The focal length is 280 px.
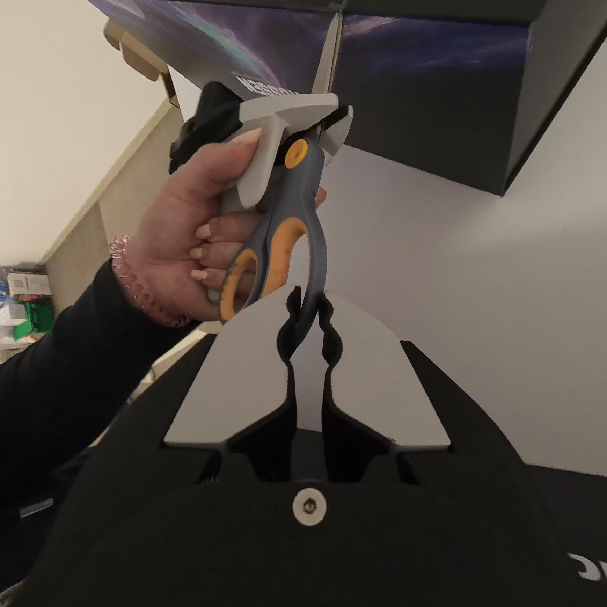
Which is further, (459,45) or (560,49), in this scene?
(560,49)

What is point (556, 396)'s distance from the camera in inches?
10.52

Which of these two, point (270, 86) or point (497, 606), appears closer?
point (497, 606)

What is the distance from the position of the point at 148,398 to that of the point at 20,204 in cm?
306.0

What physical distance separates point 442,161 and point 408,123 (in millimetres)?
66

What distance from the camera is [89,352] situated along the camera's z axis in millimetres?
212

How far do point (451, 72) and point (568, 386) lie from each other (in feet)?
0.967

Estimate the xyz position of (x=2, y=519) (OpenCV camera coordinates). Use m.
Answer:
(-0.222, 0.161, 0.214)

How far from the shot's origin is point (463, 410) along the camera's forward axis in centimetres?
6.8

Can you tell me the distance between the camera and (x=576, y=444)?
257 millimetres

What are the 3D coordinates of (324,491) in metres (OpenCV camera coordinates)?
(0.004, 0.034, 0.050)

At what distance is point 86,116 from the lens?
1776 millimetres

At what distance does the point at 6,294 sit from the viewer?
9.008 feet

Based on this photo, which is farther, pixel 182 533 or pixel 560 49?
pixel 560 49

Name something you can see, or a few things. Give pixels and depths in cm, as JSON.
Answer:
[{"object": "box", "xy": [432, 85], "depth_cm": 18.8}, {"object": "black sleeve", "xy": [63, 357], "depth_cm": 21.5}]

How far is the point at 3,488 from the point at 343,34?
417 millimetres

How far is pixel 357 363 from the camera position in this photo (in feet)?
0.272

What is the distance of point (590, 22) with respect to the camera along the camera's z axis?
0.646ft
